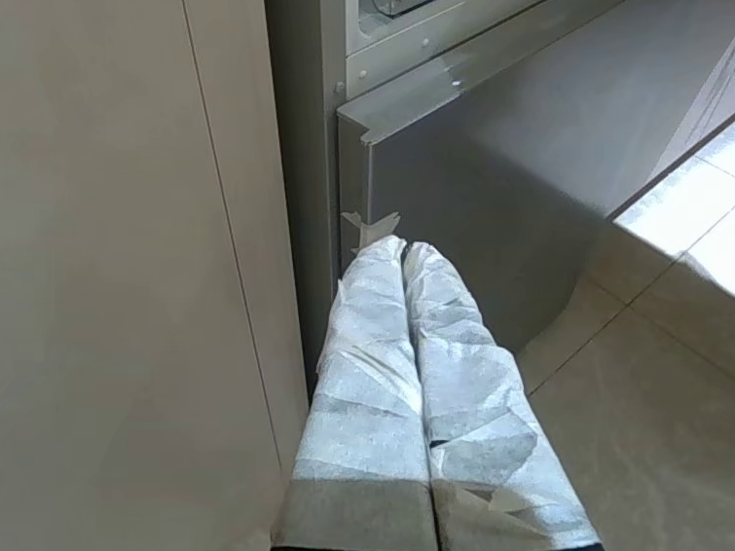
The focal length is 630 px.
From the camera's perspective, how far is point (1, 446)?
549 millimetres

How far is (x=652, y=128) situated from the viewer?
1319mm

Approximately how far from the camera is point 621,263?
1478 mm

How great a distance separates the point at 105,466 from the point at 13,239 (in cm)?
33.7

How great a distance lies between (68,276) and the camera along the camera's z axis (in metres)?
0.490

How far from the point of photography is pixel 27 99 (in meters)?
0.385

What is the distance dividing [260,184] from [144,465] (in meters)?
0.373

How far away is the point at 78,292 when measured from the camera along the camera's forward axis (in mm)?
506

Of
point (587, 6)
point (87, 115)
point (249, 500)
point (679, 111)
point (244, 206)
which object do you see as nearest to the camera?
point (87, 115)

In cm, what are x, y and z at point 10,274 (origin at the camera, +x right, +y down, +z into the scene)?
(-25.8, -0.2, 45.1)

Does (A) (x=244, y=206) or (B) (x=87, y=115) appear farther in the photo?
(A) (x=244, y=206)

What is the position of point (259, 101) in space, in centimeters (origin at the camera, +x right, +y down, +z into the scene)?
(-9.0, -14.4, 52.8)

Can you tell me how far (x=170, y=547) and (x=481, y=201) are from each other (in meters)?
0.663

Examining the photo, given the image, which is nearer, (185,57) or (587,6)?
(185,57)

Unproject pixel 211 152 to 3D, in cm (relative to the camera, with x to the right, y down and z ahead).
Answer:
(-12.8, -10.1, 51.9)

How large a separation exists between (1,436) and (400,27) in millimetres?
503

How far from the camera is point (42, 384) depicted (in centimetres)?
53.7

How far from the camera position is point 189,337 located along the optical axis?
2.109 feet

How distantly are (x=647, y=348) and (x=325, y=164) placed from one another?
996 millimetres

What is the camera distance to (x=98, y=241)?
49.1 cm

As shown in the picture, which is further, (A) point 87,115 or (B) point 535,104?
(B) point 535,104

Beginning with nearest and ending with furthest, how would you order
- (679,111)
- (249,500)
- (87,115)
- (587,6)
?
(87,115), (587,6), (249,500), (679,111)

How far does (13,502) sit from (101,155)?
1.252 feet
